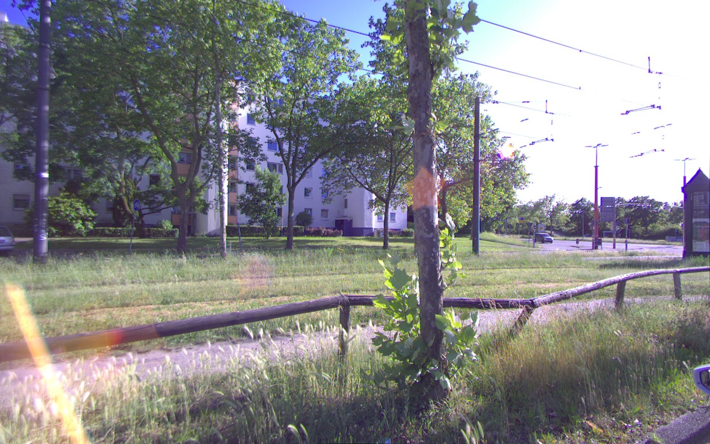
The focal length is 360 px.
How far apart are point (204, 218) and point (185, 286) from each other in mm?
33341

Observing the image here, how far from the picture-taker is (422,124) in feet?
8.81

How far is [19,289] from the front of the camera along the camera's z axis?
24.9 ft

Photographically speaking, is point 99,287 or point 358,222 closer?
point 99,287

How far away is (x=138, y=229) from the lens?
29.7 meters

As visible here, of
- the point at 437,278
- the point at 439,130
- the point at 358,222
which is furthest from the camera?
the point at 358,222

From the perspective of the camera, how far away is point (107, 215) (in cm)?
3669

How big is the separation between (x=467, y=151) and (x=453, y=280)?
2238 centimetres

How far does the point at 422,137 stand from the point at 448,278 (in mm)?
7830

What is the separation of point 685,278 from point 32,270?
18.4m

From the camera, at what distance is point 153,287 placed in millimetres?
7330

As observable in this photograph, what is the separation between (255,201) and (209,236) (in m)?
5.72

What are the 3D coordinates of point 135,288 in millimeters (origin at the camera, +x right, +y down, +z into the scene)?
(-4358, 1194, 7136)

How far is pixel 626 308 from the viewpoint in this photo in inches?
226

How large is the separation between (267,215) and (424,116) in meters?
33.2

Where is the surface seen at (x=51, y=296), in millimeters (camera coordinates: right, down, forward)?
(-5269, 1184, 6272)

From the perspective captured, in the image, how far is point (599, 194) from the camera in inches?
1884

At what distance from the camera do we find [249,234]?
36322mm

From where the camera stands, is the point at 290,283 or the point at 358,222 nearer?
the point at 290,283

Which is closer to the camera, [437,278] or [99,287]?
[99,287]

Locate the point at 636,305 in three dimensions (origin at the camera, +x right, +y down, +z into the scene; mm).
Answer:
(4377, 1215, 5707)

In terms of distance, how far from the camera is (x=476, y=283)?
923 cm

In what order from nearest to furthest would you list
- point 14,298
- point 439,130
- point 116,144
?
1. point 439,130
2. point 14,298
3. point 116,144
